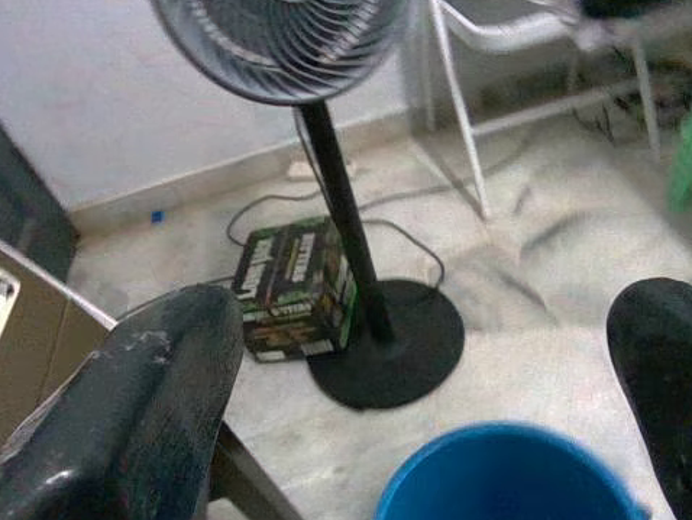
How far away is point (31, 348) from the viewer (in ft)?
1.143

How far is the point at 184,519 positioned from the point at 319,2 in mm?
573

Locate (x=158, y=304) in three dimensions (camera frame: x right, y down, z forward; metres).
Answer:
(-0.026, 0.006, 0.083)

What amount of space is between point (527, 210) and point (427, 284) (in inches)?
10.65

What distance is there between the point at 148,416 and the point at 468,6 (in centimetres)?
113.7

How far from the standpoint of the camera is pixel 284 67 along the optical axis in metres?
0.597

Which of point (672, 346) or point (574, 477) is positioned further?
point (574, 477)

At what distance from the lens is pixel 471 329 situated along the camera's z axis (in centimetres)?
100.9

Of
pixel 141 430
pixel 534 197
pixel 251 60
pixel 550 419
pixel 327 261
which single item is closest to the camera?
pixel 141 430

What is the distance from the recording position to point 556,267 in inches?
41.75

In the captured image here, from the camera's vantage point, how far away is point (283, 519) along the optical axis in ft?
2.401

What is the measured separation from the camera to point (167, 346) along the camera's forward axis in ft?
0.230

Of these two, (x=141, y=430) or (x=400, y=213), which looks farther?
(x=400, y=213)

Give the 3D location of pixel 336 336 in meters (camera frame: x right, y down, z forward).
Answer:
(-0.016, 0.131, 1.001)

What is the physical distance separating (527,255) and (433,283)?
0.610 feet

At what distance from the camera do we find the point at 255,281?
40.43 inches

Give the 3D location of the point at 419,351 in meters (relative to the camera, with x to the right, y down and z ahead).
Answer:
(0.124, 0.155, 0.986)

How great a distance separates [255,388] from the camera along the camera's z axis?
3.379 ft

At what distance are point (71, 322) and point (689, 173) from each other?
1.055 meters

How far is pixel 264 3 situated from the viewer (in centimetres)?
56.7

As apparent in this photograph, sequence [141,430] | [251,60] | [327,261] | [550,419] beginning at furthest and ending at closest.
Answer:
[327,261] > [550,419] > [251,60] > [141,430]

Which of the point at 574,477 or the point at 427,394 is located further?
the point at 427,394

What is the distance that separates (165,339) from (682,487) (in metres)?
0.071
